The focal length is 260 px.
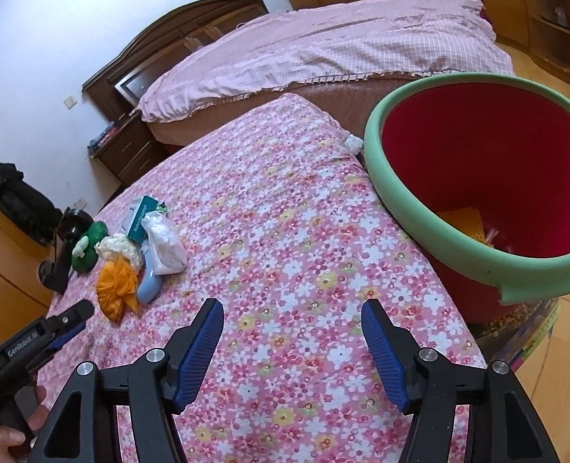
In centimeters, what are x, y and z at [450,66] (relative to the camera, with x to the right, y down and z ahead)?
(35.8, -36.5, 40.1)

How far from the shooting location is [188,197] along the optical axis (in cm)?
29.7

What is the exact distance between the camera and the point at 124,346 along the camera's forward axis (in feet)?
0.650

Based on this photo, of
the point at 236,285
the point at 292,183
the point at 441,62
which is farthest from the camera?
the point at 441,62

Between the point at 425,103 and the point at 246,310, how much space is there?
269 mm

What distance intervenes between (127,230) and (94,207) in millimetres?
1973

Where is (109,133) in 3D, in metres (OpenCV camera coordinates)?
(-1.257, -0.697, 1.470)

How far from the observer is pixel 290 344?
146 mm

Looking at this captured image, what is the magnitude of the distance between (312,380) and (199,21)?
268.1 centimetres

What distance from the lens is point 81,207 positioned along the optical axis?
158.5 cm

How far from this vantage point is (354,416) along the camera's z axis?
0.344 feet

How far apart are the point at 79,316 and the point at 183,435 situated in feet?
0.467

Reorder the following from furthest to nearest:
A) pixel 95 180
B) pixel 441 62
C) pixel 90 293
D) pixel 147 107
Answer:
pixel 95 180 > pixel 147 107 > pixel 441 62 > pixel 90 293

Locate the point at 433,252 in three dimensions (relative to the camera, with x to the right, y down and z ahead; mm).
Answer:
(92, 13, 144)

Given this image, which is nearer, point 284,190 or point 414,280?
point 414,280

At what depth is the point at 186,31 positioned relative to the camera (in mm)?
1684

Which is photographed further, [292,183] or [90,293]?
[90,293]

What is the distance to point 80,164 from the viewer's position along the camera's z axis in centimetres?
149.3

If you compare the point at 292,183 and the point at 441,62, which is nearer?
the point at 292,183

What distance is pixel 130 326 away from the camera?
209mm

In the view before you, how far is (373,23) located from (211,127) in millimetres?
849

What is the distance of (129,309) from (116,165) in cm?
166.4

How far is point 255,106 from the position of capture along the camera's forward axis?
85.0 centimetres
